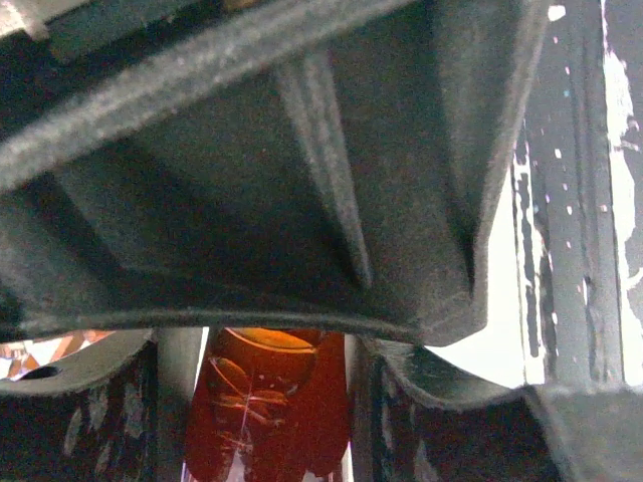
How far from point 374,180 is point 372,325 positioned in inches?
1.22

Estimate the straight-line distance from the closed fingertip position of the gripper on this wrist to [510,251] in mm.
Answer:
242

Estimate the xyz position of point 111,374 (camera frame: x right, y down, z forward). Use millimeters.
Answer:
(-37, 24, 74)

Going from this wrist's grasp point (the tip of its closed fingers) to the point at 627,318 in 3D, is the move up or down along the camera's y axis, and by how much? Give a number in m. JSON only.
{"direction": "down", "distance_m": 0.034}

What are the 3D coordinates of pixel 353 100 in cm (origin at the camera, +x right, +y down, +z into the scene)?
(0.4, -1.8, 5.6)

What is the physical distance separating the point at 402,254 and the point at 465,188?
0.049 ft

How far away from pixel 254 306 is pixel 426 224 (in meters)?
0.031

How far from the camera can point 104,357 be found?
83 millimetres

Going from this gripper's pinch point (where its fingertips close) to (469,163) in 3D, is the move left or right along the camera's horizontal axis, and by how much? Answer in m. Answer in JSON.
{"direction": "right", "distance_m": 0.039}

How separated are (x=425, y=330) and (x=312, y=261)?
0.110 ft

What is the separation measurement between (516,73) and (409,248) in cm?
3.2

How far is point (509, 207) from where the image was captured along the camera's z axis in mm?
334

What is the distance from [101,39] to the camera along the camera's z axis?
4.0cm

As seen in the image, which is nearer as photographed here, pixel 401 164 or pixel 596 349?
pixel 401 164

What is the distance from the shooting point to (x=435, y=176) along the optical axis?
0.223 ft

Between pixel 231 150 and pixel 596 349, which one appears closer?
pixel 231 150

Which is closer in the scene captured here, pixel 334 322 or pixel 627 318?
pixel 334 322

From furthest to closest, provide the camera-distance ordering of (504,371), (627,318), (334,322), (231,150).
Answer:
(504,371), (627,318), (334,322), (231,150)

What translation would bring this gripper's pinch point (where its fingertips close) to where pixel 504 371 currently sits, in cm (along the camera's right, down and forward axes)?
(15.4, 8.0, 18.6)

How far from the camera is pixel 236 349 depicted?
9.3cm

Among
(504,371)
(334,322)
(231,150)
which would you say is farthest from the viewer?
(504,371)

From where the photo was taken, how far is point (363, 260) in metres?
0.073

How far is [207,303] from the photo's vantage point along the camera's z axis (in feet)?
0.210

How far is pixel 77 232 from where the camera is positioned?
5.0cm

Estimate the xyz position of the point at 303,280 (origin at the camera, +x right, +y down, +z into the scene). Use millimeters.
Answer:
(-3, 7, 71)

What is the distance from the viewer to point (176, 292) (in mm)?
61
